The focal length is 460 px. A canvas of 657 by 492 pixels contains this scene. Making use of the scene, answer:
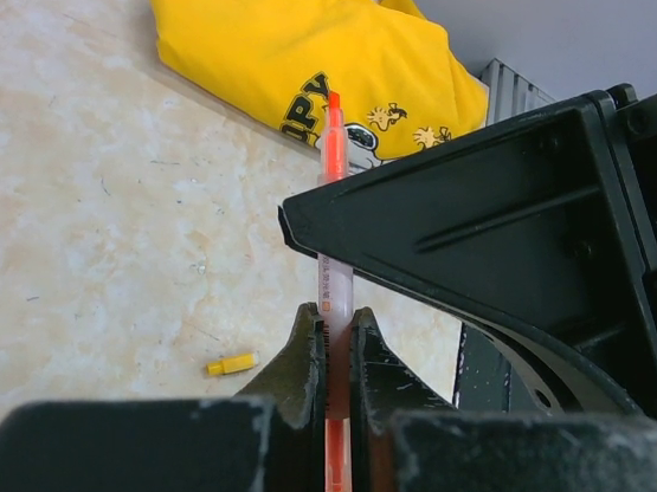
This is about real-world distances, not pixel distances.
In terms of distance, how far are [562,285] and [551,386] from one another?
1.12 inches

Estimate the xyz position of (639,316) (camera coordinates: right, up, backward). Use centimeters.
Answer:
(7.7, -1.7, -11.1)

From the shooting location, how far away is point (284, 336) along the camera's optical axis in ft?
1.287

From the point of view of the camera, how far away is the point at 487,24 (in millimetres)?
661

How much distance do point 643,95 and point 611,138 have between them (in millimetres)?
744

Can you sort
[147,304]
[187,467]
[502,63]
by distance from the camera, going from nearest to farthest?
[187,467]
[147,304]
[502,63]

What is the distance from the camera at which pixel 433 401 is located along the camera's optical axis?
7.8 centimetres

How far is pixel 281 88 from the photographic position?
440 millimetres

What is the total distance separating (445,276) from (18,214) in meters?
0.342

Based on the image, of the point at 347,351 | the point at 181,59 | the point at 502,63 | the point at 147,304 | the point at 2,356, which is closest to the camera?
the point at 347,351

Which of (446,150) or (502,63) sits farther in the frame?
(502,63)

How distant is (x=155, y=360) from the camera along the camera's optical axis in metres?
0.342

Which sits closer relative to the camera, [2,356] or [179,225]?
[2,356]

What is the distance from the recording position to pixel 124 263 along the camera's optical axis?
0.361 meters

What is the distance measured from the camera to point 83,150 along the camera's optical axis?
0.383m

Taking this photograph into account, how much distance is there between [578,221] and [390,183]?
5.0 cm

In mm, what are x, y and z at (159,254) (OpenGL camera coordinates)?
(-136, -7, -375)

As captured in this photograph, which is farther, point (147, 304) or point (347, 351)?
point (147, 304)

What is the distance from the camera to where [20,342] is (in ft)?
1.020

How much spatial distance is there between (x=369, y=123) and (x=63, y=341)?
325mm

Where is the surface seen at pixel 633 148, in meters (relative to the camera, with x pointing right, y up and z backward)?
(0.075, 0.024, -0.111)

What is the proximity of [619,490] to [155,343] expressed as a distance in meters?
0.355

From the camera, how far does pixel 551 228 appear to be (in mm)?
119
